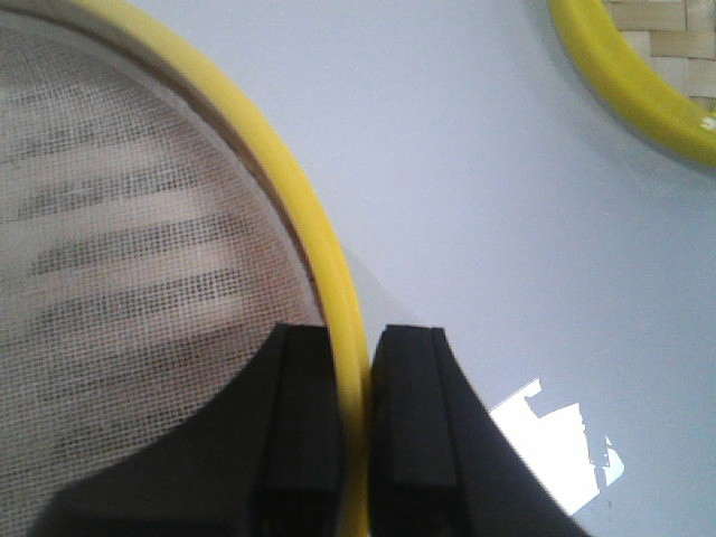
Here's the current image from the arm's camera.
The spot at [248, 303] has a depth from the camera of 15.6 centimetres.
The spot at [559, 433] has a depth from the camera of 23.7 centimetres.
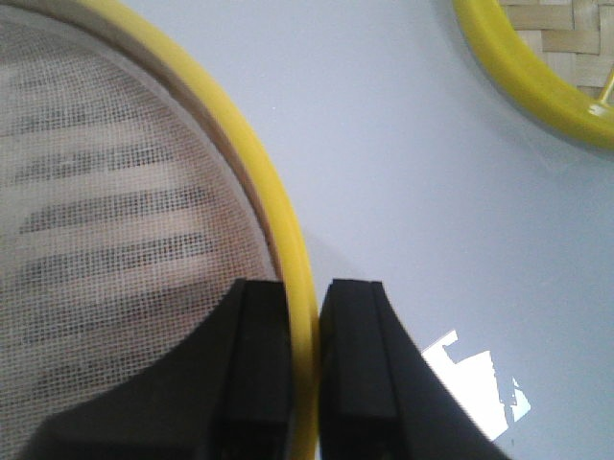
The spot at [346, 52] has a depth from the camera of 26.7 centimetres.
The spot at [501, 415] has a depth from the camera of 23.0 centimetres.
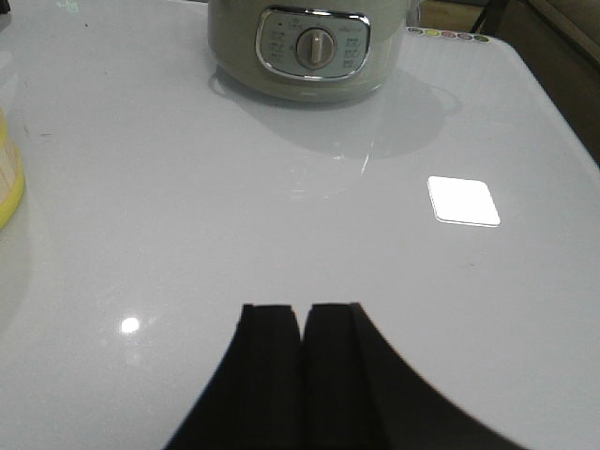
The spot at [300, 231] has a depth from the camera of 41.4 centimetres.
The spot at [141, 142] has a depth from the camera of 48.1 centimetres.
